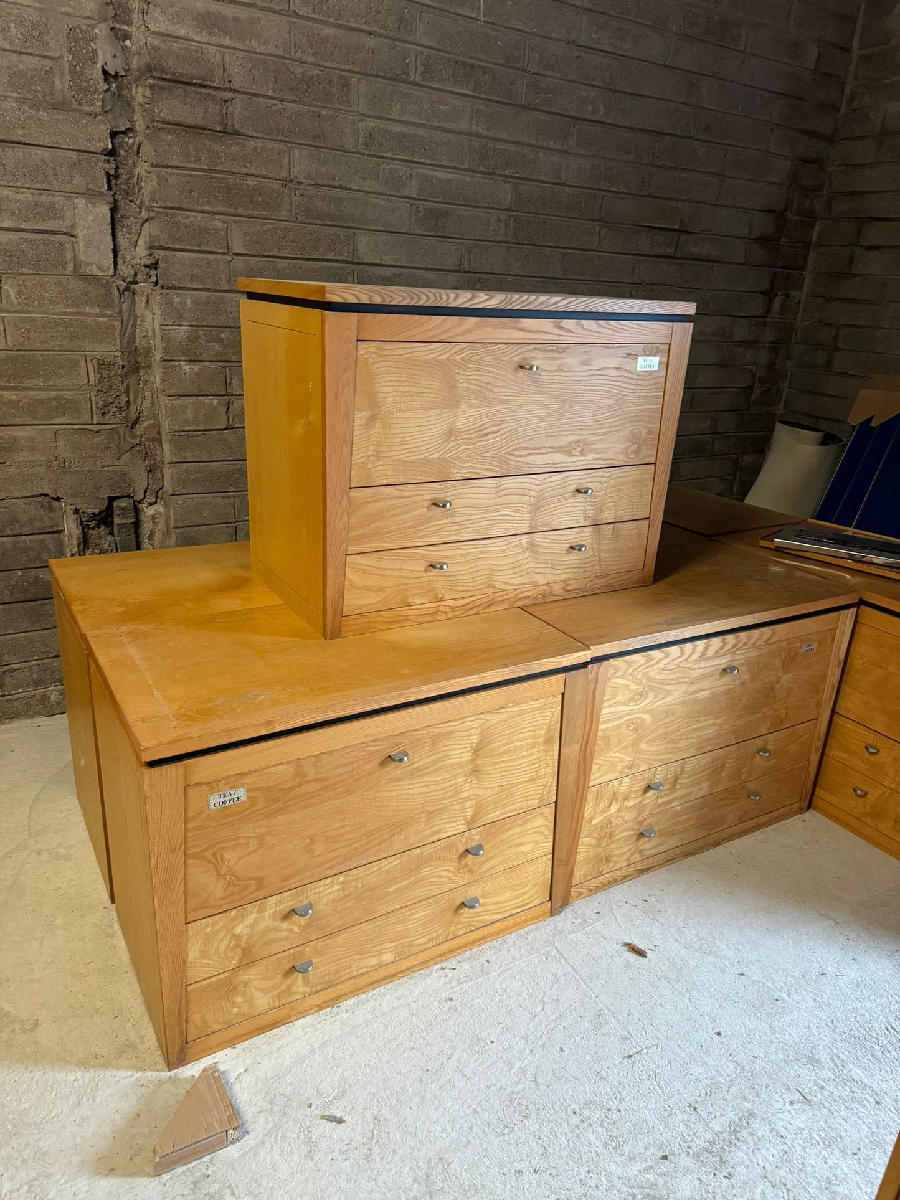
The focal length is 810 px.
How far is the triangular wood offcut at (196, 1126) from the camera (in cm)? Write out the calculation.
Endpoints: (153, 1154), (239, 1119)
Real size ≈ 14.9 cm
Size in the image = √((239 - 153)² + (1154 - 1119)²) = 93 px
Distance from the camera = focal length × real size / size in the image = 810 × 14.9 / 93 = 129.8 cm
